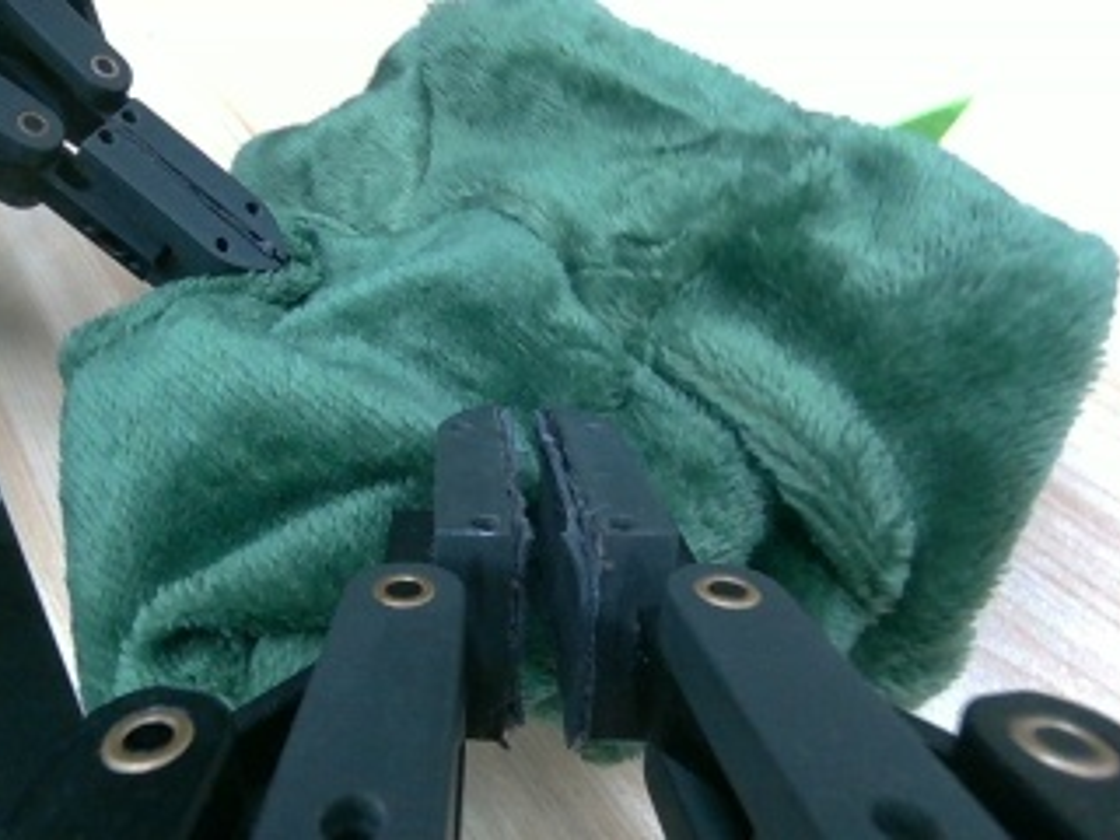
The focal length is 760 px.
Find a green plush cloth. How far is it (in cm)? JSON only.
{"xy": [694, 264], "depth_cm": 12.3}
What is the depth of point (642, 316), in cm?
10.6
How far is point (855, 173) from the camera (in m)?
0.119
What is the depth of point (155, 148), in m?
0.141
